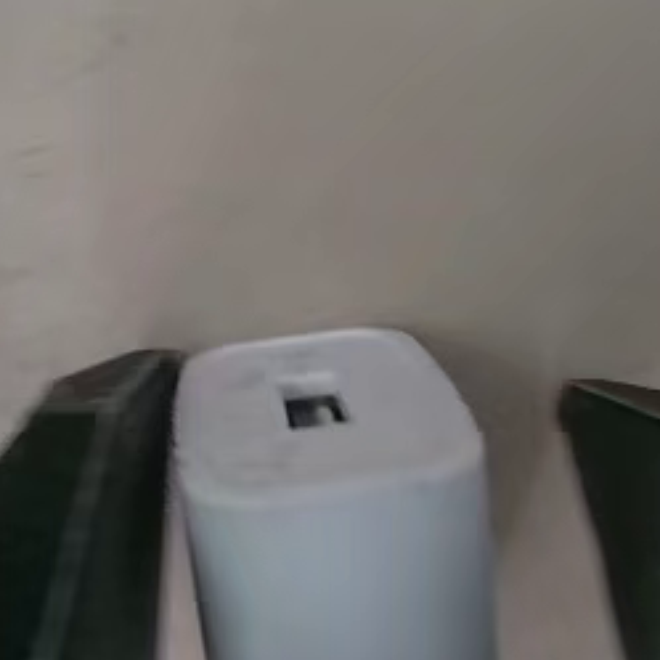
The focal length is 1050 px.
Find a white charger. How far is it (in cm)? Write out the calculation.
Pixel: (327, 451)
Endpoints: (206, 635), (492, 596)
Apparent span = sqrt((492 - 206)**2 + (635 - 596)**2) = 289 px
True span ~ 2.3 cm
Depth = focal length * true span / apparent span = 1050 * 2.3 / 289 = 8.4 cm
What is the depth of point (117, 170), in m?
0.101
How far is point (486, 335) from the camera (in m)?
0.108
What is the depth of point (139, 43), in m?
0.098
